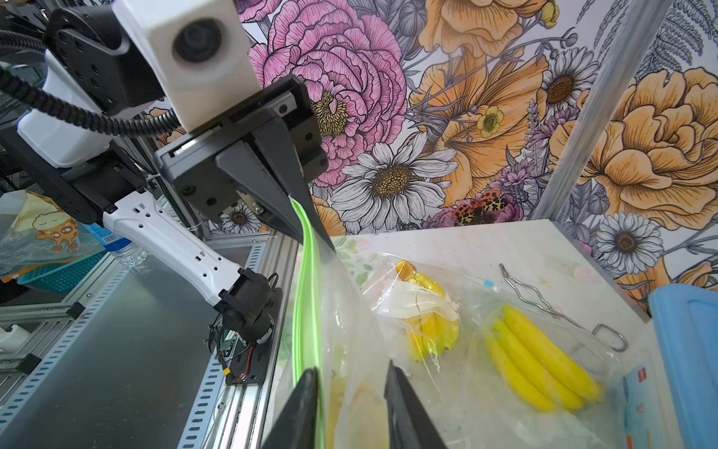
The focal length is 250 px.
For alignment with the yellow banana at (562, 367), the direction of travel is right.
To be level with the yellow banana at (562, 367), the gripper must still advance 0.184 meters.
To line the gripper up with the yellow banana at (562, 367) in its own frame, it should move 0.300 meters right and 0.232 meters down.
